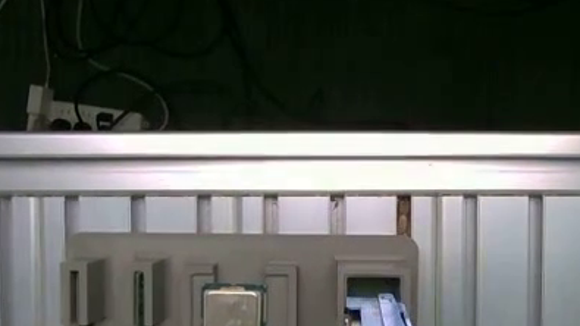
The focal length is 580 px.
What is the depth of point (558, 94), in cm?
118.3
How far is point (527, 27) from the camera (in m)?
1.176
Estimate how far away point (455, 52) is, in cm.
117.5
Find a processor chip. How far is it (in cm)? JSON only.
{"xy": [232, 307], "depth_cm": 32.8}
